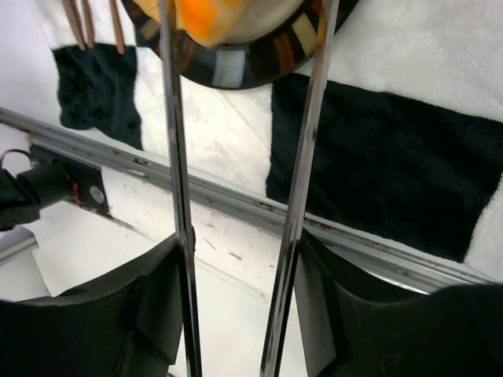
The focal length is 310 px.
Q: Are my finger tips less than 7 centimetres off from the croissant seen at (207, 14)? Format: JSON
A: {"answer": false}
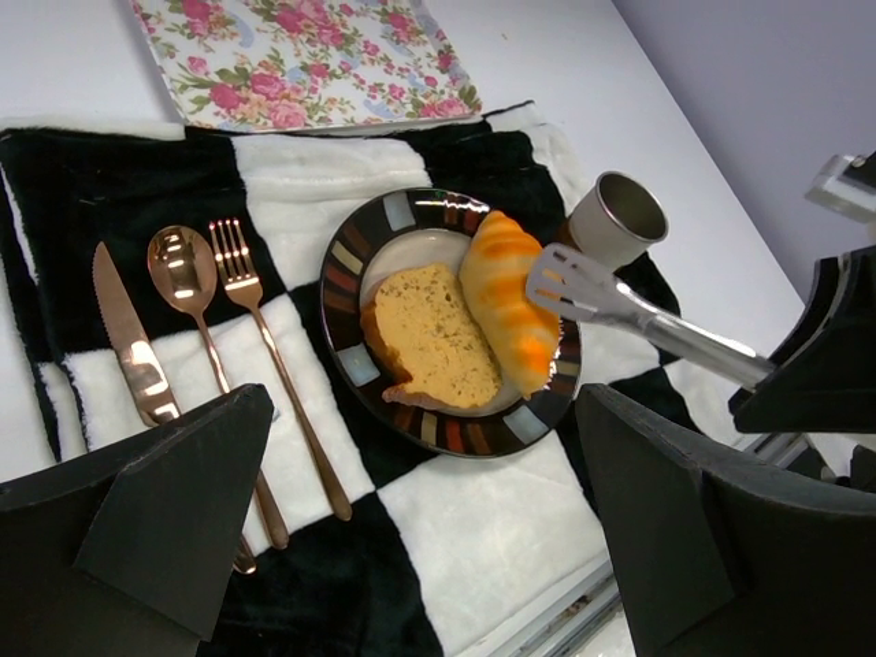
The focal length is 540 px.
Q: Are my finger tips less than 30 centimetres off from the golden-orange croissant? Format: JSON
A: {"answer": true}
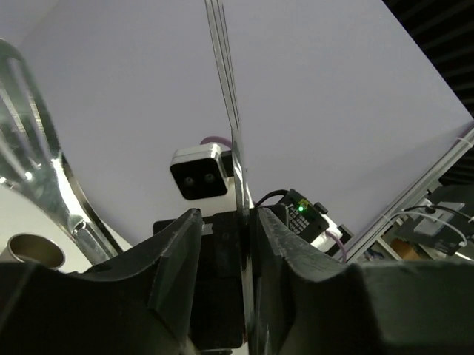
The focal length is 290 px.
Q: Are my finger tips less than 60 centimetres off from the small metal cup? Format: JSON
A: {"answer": true}
